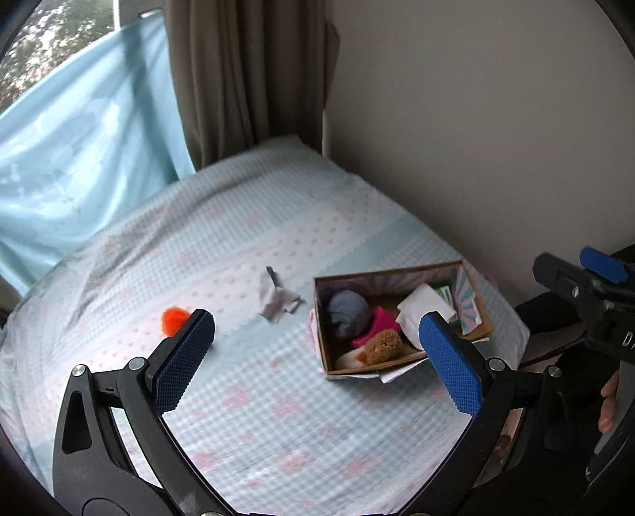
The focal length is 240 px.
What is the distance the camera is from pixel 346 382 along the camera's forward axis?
0.411m

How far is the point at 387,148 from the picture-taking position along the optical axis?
0.760m

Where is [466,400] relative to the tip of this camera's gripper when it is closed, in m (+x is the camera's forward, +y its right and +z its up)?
(-0.070, 0.050, -0.018)

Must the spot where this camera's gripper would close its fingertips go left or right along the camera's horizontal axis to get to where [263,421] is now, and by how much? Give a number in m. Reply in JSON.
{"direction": "left", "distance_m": 0.104}

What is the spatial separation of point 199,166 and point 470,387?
96.7 centimetres

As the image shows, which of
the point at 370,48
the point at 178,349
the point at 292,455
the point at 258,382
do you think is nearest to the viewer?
the point at 178,349

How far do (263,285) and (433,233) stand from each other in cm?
48.2

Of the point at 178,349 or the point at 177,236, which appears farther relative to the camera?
the point at 177,236

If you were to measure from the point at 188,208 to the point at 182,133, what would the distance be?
0.354 m

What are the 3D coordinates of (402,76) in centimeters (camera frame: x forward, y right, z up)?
(56.6, 23.8, 49.4)

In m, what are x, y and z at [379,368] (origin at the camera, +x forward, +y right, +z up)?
(0.342, 0.092, -0.190)

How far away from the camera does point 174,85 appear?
21.65 inches

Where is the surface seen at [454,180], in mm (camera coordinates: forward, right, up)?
(620, 387, 189)

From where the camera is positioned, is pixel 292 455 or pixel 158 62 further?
pixel 158 62

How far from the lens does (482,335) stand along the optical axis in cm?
36.0

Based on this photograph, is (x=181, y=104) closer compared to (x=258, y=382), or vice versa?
(x=258, y=382)

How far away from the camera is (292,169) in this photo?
78.0 centimetres

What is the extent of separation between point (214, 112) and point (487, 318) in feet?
3.017

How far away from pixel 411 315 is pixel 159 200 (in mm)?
744

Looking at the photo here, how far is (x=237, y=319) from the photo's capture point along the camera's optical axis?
48.5cm

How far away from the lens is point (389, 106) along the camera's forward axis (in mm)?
663

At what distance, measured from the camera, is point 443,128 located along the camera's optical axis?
1.859 ft

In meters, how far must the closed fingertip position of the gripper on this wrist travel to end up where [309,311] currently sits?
0.388

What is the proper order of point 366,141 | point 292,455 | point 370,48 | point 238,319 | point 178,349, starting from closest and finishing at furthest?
1. point 178,349
2. point 292,455
3. point 238,319
4. point 370,48
5. point 366,141

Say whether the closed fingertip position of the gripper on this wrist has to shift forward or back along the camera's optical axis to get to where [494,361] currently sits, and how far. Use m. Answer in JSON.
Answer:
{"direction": "back", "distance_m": 0.067}

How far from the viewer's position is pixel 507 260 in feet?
1.886

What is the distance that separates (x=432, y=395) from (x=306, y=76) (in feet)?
3.474
